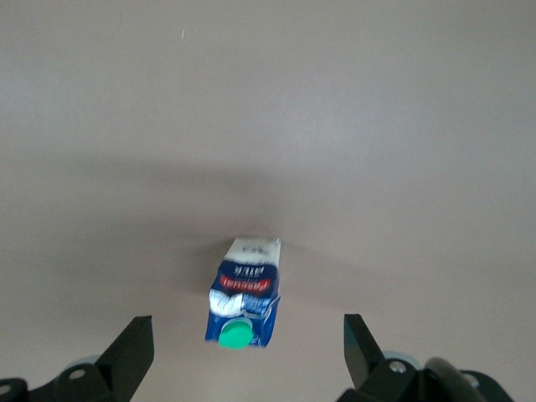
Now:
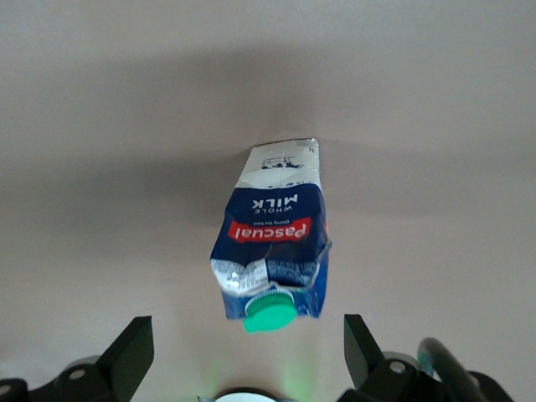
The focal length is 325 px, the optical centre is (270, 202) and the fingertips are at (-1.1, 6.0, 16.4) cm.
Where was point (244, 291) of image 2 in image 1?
[225, 313]
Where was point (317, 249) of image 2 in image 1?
[272, 297]
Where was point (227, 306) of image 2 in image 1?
[210, 326]
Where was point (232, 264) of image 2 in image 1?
[222, 293]
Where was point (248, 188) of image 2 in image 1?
[233, 259]
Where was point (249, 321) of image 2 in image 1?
[223, 336]
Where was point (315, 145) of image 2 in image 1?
[279, 242]
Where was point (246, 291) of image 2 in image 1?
[226, 314]
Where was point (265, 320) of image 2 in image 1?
[232, 338]
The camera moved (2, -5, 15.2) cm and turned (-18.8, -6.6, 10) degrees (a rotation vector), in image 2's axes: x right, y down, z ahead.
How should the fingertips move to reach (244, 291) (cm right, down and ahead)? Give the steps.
Same point in image 1: (225, 313)
Lens distortion: small
Corrected for the turn = (225, 313) rotated by (18.8, 6.6, -10) degrees = (274, 205)
Shift in y = 205 − 291 = -86 px
Pixels from centre = 205 − 202 = 3 px
Depth = (focal length × move down − pixels from centre × move ahead) / shift = (325 × (-5) − 3 × 15.2) / (-86) = (-1625 − 45.6) / (-86) = -1670.6 / (-86) = 19.4 cm
Right of the camera = (x − centre x) × depth / focal length = (244 − 270) × 19.4 / 325 = -1.6 cm
Down from the camera = (y − centre y) × depth / focal length = (291 − 202) × 19.4 / 325 = 5.3 cm
Offset = (right, down, depth) − fingertips = (-1.6, 5.3, 19.4) − (-1.1, 6.0, 16.4) = (-0.5, -0.7, 3.0) cm
Between the fingers? no
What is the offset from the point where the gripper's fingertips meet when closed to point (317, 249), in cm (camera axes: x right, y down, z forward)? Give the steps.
Same point in image 1: (272, 297)
Lens distortion: small
Corrected for the turn = (272, 297) rotated by (18.8, 6.6, -10) degrees = (316, 184)
Shift in y = 184 − 249 = -65 px
Pixels from centre = 184 − 202 = -18 px
Depth = (focal length × move down − pixels from centre × move ahead) / shift = (325 × (-5) − (-18) × 15.2) / (-65) = (-1625 − (-273.6)) / (-65) = -1351.4 / (-65) = 20.8 cm
Right of the camera = (x − centre x) × depth / focal length = (317 − 270) × 20.8 / 325 = 3.0 cm
Down from the camera = (y − centre y) × depth / focal length = (249 − 202) × 20.8 / 325 = 3.0 cm
Offset = (right, down, depth) − fingertips = (3.0, 3.0, 20.8) − (-1.1, 6.0, 16.4) = (4.1, -3.0, 4.4) cm
Between the fingers? no
